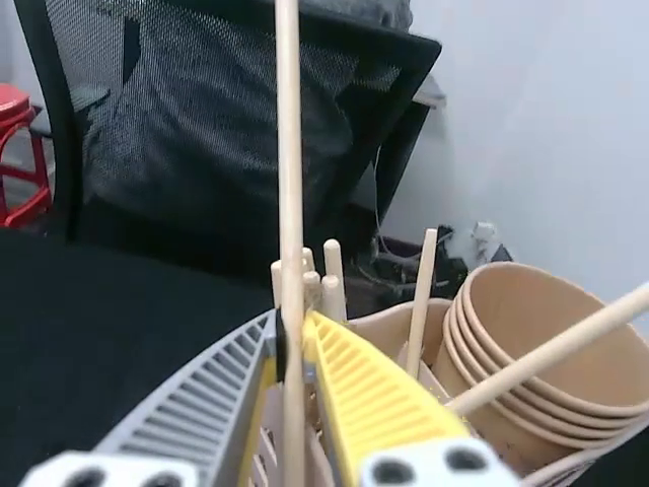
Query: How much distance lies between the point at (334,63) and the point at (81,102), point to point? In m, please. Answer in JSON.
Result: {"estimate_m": 0.332}
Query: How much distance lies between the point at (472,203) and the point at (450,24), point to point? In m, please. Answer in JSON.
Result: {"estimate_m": 0.624}
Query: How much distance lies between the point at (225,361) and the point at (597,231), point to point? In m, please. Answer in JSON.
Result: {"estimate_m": 1.195}
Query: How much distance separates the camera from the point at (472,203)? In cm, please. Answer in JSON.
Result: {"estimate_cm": 172.4}
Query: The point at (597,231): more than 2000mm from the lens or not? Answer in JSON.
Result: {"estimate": false}
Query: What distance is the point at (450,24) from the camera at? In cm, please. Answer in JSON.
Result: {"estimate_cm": 155.5}
